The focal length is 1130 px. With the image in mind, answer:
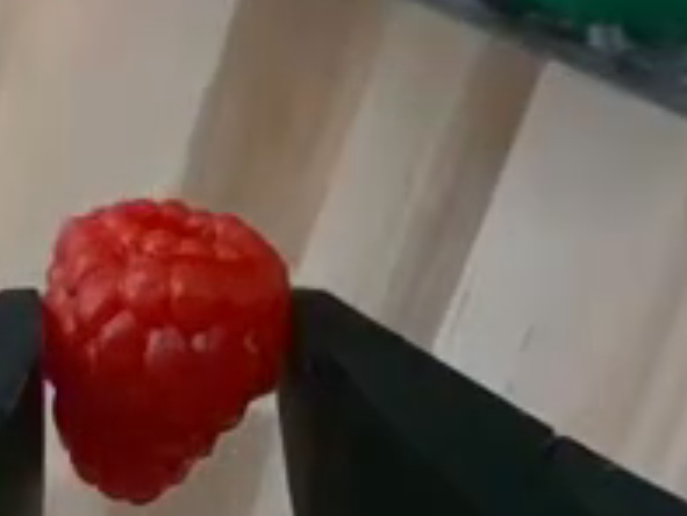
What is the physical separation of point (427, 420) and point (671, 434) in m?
0.286

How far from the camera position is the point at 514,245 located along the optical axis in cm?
34.5

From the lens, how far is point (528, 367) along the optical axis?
35.1 centimetres

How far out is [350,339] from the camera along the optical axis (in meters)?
0.098

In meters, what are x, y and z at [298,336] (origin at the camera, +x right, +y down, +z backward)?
(-0.004, 0.007, -0.102)

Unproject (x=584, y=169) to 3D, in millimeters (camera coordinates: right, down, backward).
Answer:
(65, -26, -340)

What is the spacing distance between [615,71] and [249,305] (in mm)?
245

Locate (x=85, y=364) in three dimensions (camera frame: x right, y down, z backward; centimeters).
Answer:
(-2.3, 0.9, -9.9)

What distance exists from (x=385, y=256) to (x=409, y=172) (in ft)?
0.084

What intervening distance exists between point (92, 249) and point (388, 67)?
9.51 inches

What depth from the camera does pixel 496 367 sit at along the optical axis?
35.1 cm

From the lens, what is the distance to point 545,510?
71 millimetres

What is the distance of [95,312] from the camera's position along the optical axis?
0.099 metres

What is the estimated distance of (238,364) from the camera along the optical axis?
102 millimetres

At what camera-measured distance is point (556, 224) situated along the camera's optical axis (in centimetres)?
34.3

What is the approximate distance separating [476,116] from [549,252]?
44mm

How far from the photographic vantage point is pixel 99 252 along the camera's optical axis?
102 millimetres
